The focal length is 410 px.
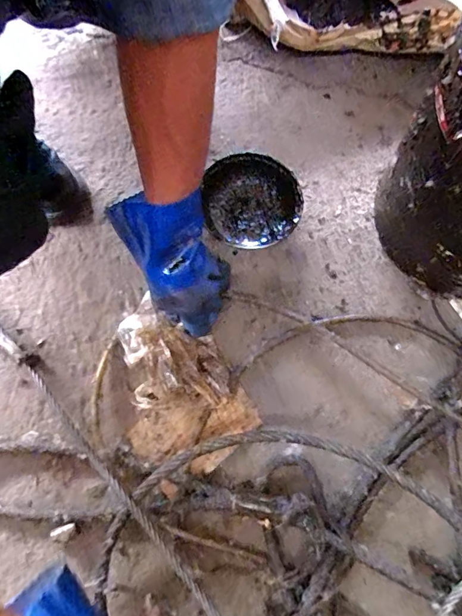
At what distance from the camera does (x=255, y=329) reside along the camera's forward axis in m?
0.576

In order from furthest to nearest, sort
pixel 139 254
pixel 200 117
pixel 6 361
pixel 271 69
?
pixel 271 69, pixel 6 361, pixel 139 254, pixel 200 117

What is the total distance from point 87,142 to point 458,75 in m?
0.526

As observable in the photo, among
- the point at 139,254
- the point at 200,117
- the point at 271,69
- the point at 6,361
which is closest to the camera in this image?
the point at 200,117

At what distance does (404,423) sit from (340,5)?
67.8 cm

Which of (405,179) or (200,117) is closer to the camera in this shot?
(200,117)

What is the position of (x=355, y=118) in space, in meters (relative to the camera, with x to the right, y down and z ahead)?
(0.204, -0.309, 0.674)

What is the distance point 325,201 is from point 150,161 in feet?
1.065

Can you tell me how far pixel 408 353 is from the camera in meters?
0.567

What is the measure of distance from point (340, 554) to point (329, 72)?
2.383ft

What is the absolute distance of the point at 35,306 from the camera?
0.587 meters

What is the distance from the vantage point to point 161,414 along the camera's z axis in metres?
0.544

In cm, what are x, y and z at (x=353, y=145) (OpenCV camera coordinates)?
(19.8, -26.2, 66.2)

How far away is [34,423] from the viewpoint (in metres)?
0.544

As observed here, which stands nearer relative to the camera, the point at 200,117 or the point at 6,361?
the point at 200,117

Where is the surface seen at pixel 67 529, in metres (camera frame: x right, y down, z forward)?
(-0.198, 0.267, 0.498)

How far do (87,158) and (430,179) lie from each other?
1.626ft

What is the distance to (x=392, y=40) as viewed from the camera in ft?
2.150

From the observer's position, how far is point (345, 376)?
1.851ft

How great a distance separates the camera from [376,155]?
649mm

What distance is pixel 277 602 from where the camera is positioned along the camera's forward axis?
1.610ft

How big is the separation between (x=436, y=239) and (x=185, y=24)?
14.04 inches
